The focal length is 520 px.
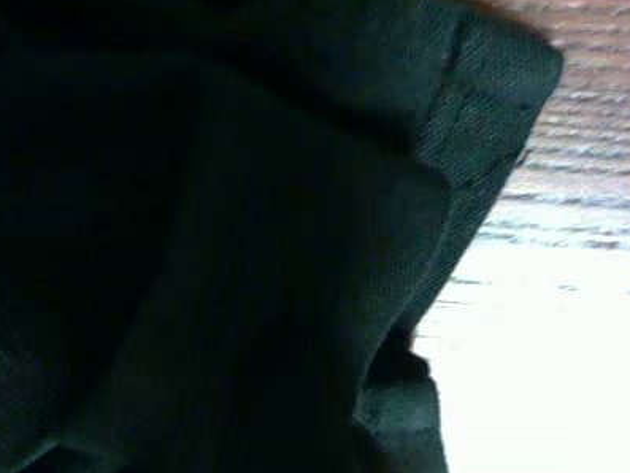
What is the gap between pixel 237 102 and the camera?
0.301 feet

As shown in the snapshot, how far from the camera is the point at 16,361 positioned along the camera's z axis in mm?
80

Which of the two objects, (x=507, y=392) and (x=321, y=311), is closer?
(x=321, y=311)

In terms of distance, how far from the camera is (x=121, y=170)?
0.093m

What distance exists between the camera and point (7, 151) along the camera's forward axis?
8.9 cm

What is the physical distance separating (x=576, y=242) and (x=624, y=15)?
0.042m

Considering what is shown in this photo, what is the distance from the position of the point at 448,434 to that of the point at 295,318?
6.3 centimetres

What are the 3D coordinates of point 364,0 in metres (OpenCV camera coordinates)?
(0.008, -0.041, 0.091)

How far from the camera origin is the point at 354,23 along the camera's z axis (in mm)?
91

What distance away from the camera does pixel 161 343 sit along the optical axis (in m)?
0.089

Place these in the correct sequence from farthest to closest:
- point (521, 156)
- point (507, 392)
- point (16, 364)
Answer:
point (507, 392) > point (521, 156) > point (16, 364)

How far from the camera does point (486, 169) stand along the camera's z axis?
0.102m

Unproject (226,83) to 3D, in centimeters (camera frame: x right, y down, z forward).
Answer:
(-1.6, -2.7, 9.1)

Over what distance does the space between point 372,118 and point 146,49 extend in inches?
1.72

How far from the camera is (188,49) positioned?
9.4cm

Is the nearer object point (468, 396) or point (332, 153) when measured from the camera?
point (332, 153)

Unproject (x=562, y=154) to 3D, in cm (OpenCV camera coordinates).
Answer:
(4.7, -1.6, 10.5)

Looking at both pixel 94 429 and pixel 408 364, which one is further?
pixel 408 364

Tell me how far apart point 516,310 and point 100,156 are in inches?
3.65

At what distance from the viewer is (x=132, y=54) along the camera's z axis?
9.2 centimetres

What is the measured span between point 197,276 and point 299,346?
22mm

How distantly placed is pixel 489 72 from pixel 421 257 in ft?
0.114

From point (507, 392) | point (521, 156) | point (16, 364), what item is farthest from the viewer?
point (507, 392)
